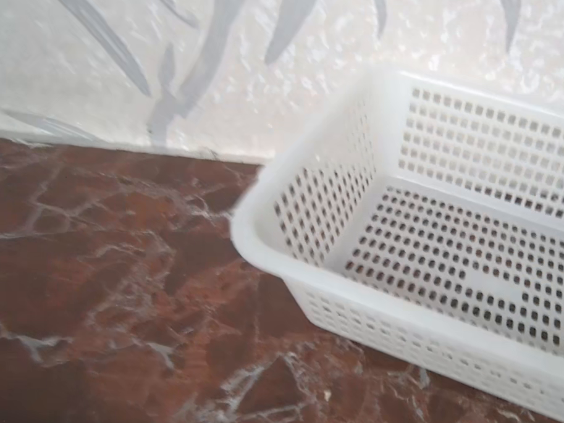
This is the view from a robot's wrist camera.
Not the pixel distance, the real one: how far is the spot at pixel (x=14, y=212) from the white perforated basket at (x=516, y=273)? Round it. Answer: The white perforated basket at (x=516, y=273) lies at a distance from the spot at pixel (x=14, y=212) of about 0.46 metres.
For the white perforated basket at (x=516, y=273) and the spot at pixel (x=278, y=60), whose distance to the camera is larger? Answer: Out of the white perforated basket at (x=516, y=273) and the spot at pixel (x=278, y=60), the one further from the camera is the spot at pixel (x=278, y=60).
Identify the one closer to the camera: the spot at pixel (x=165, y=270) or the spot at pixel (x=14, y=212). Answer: Between the spot at pixel (x=165, y=270) and the spot at pixel (x=14, y=212), the one closer to the camera is the spot at pixel (x=165, y=270).
